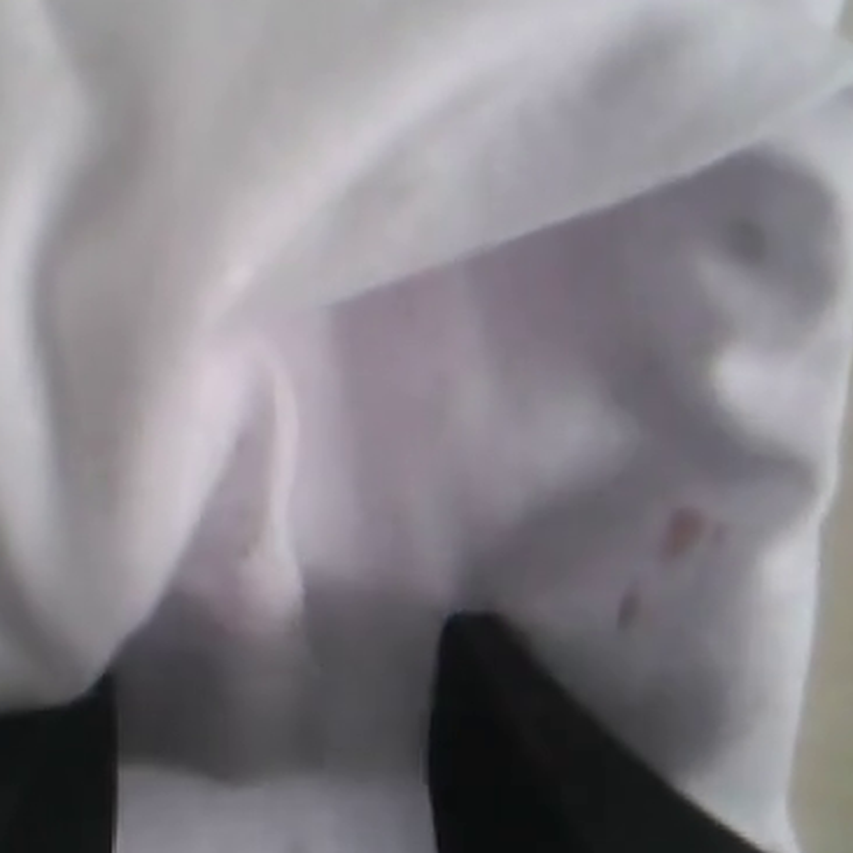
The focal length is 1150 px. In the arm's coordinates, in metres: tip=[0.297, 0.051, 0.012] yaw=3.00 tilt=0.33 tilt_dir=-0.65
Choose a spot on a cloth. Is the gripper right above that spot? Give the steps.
Cloth: at (24, 374)
Where the gripper would land: (281, 720)
Error right in the image: about -0.020 m
Error up in the image: about 0.039 m
Image right, in the arm's axes = (cos(yaw), sin(yaw)) = (cos(3.00), sin(3.00)) = (-0.990, 0.141)
Image up, in the arm's axes = (-sin(yaw), cos(yaw)) = (-0.141, -0.990)
Move = error right * image right + error up * image up = -0.020 * (-0.990, 0.141) + 0.039 * (-0.141, -0.990) = (0.014, -0.041) m
New position = tip + move = (0.297, 0.051) + (0.014, -0.041) = (0.311, 0.010) m
Length of the move = sqrt(0.014^2 + (-0.041)^2) = 0.043 m
Lined up (within 0.02 m)? 0.043 >= 0.02, so no
